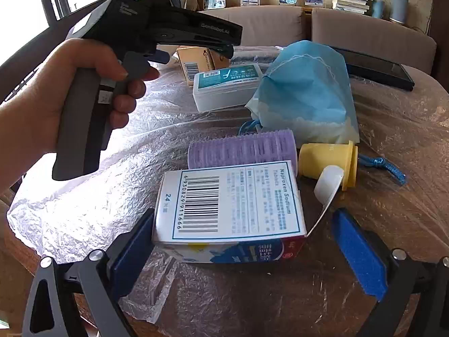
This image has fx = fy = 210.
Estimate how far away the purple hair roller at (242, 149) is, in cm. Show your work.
Physical span ≈ 6.9 cm
Edges: (189, 145), (296, 153)
Apparent span = √((296 − 189)² + (153 − 145)²) = 107 px
Distance from the camera = focal length × physical span ÷ apparent span = 210 × 6.9 ÷ 107 = 13.5 cm
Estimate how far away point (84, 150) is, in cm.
11.4
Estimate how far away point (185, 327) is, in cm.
9.3
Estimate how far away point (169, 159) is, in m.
0.182
